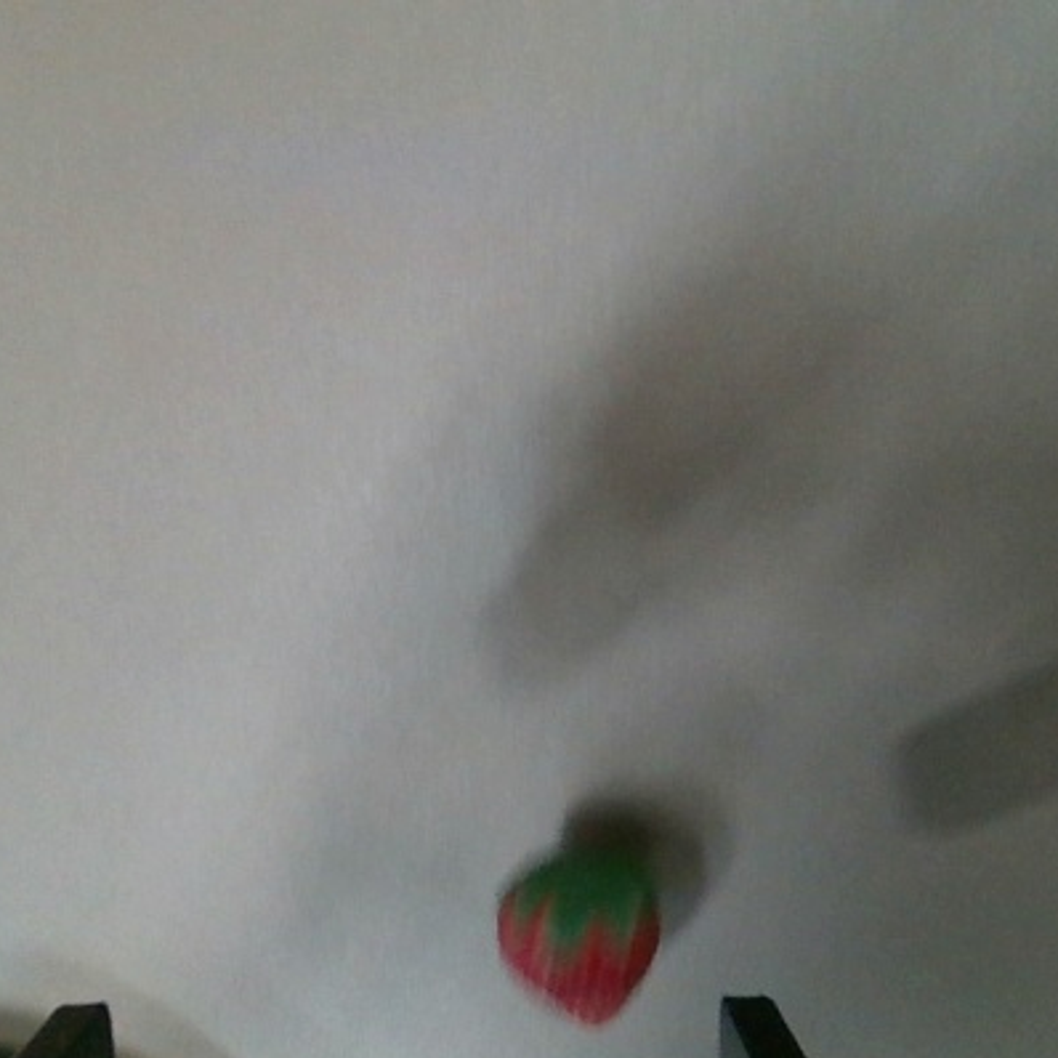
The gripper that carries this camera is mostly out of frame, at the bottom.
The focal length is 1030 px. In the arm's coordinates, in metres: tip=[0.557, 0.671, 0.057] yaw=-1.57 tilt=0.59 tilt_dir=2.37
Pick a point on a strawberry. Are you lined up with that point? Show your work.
Strawberry: pixel (578, 918)
Where the gripper would land: (504, 882)
Error right in the image ~ 0.017 m
Error up in the image ~ 0.002 m
Image right, in the arm's axes = (cos(yaw), sin(yaw)) = (cos(-1.57), sin(-1.57)) = (0.001, -1.000)
Image up, in the arm's axes = (-sin(yaw), cos(yaw)) = (1.000, 0.001)
Move = error right * image right + error up * image up = 0.017 * (0.001, -1.000) + 0.002 * (1.000, 0.001) = (0.002, -0.017) m
Target = tip + move = (0.557, 0.671) + (0.002, -0.017) = (0.559, 0.654) m
Distance to move = sqrt(0.002**2 + (-0.017)**2) = 0.017 m
Lined up (within 0.02 m)? 0.017 < 0.02, so yes
